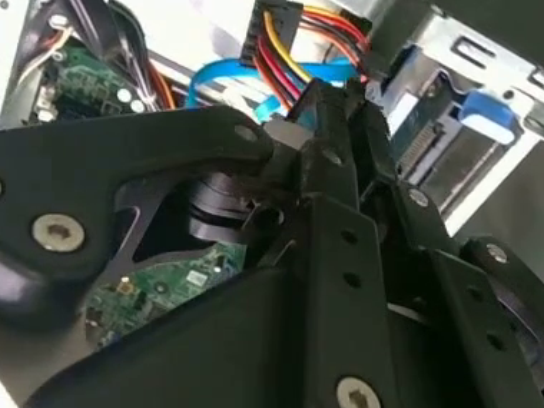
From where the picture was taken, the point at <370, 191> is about 5.3 inches away.
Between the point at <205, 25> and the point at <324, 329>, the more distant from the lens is the point at <205, 25>.
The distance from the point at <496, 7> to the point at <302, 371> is 4.3 inches.
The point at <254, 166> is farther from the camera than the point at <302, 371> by 1.8 inches.
